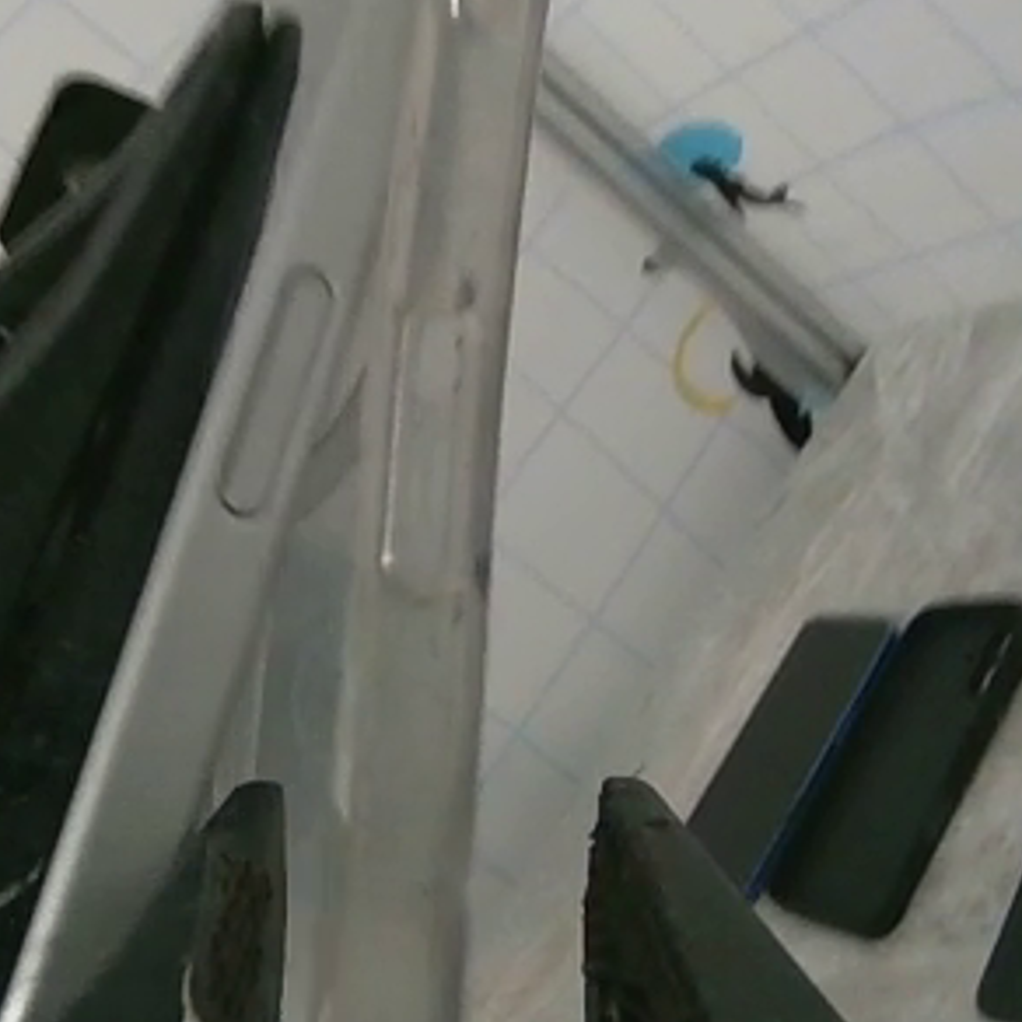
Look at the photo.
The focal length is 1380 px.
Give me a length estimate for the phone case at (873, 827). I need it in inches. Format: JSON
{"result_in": 5.9}
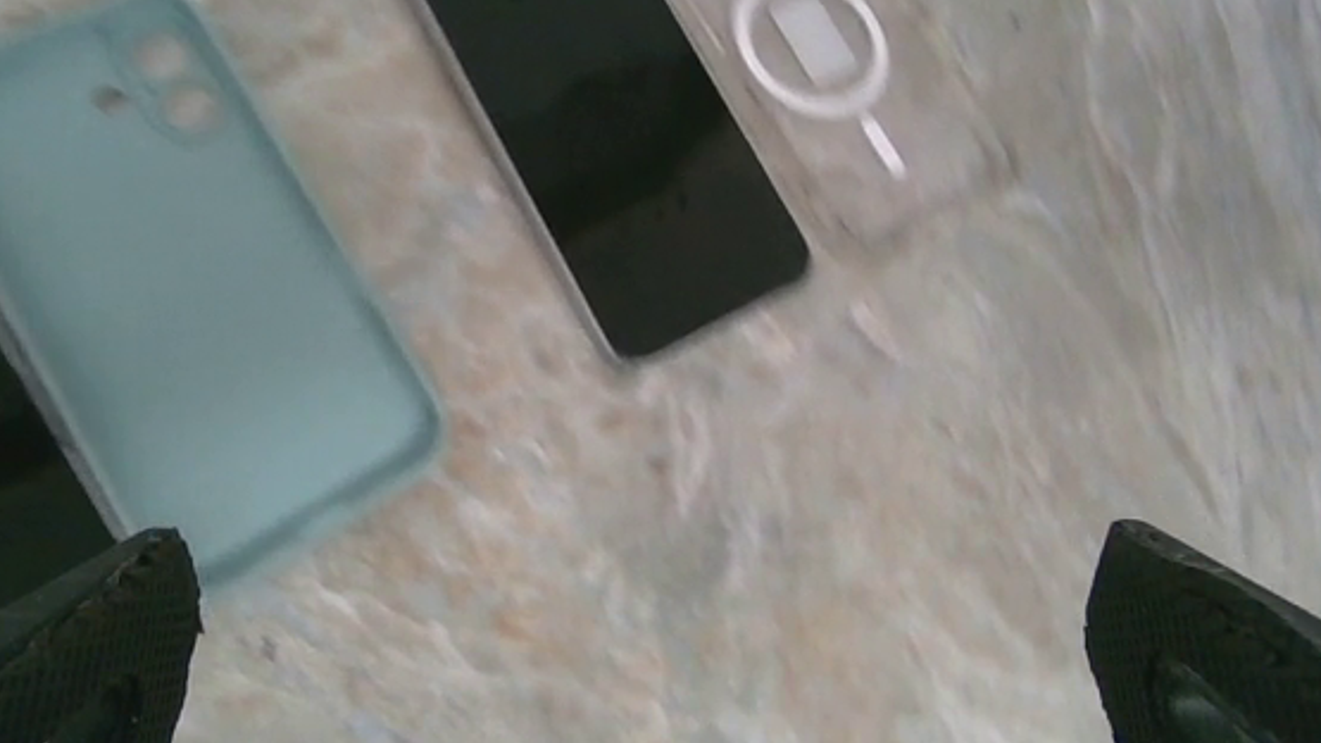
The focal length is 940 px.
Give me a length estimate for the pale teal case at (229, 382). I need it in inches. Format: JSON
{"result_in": 6.0}
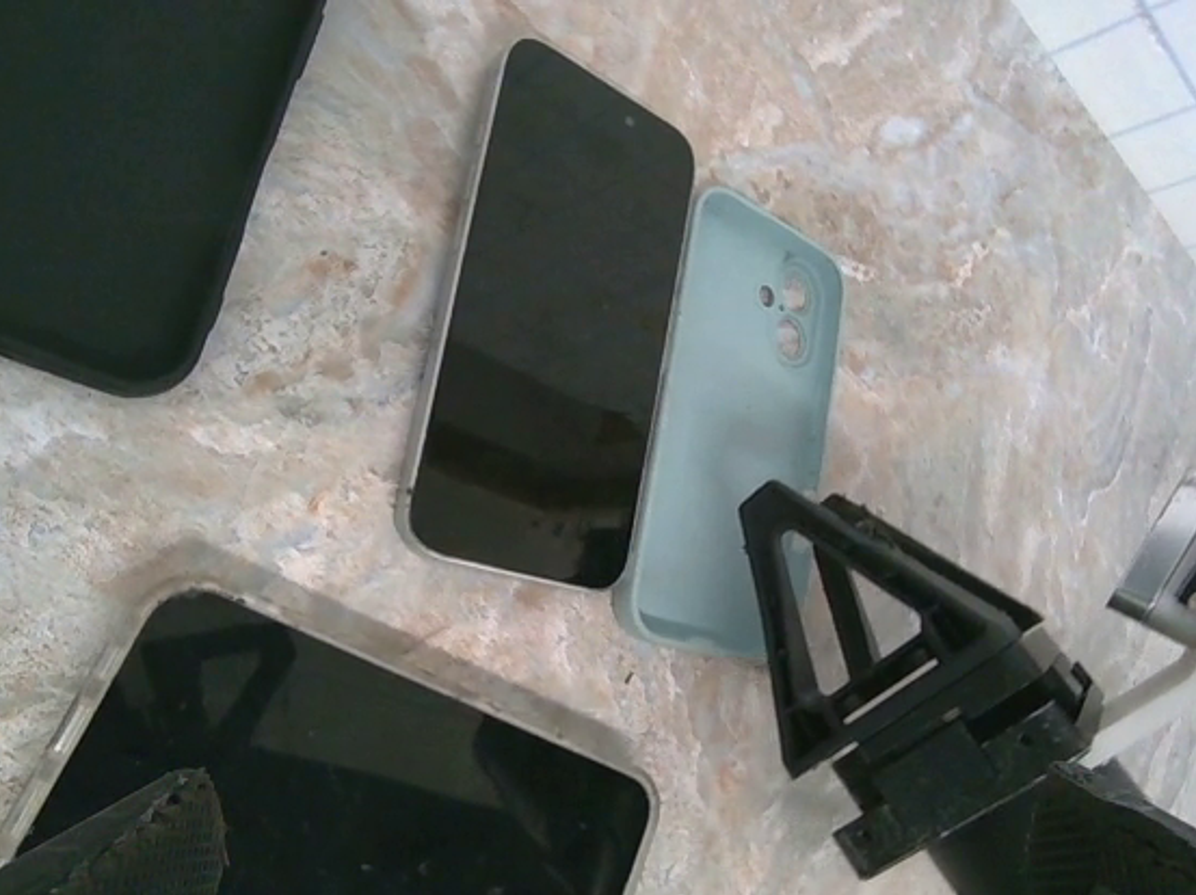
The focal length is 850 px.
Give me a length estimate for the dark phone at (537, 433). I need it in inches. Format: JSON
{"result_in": 5.7}
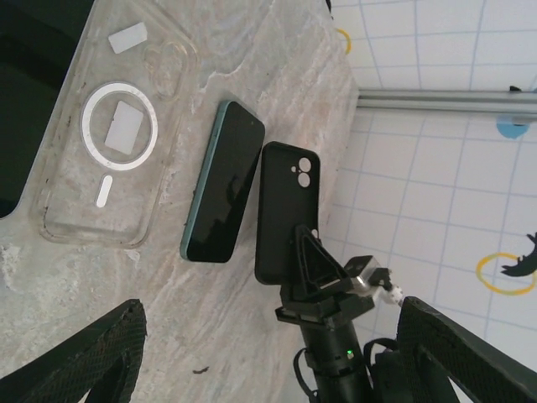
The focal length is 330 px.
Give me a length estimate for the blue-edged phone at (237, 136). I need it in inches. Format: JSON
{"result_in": 5.7}
